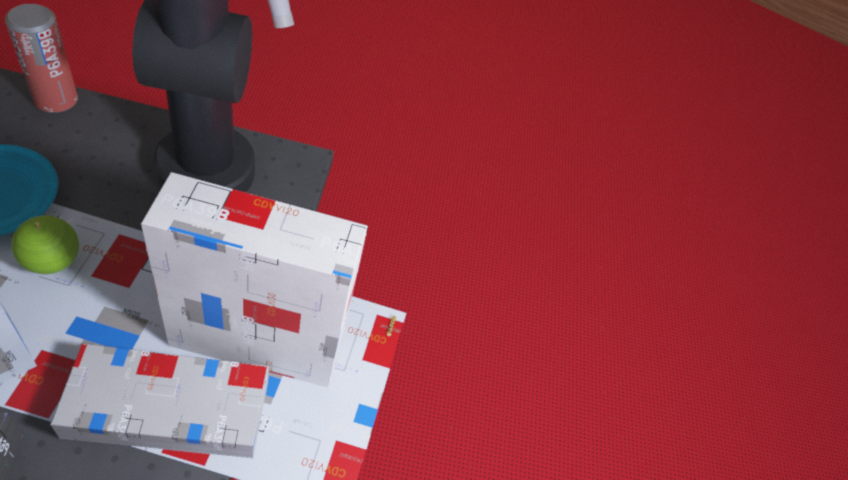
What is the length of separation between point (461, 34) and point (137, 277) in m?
1.641

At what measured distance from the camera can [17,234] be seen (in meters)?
0.707

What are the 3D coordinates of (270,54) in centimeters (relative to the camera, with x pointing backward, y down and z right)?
(-193.6, -53.6, -44.4)

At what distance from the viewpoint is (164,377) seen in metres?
0.664

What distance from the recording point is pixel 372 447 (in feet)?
4.349

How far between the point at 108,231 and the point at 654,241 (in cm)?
142.1

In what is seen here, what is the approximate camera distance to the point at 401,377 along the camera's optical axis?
4.678 feet

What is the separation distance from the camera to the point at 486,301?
1.583 meters

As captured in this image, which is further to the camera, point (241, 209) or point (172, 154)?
point (172, 154)

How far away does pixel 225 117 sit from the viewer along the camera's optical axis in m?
0.771

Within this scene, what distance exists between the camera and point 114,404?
639 millimetres

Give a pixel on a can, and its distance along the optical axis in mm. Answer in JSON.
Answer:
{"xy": [42, 57], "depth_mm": 806}

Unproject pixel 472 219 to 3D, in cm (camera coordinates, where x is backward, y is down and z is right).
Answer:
(-172.3, -5.3, 12.5)

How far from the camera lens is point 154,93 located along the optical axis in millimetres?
1758

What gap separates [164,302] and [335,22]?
1.611 metres

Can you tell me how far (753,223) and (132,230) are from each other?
1717 mm

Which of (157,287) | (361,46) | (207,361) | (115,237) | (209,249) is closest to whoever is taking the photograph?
(209,249)

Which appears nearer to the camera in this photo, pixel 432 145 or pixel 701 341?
pixel 701 341
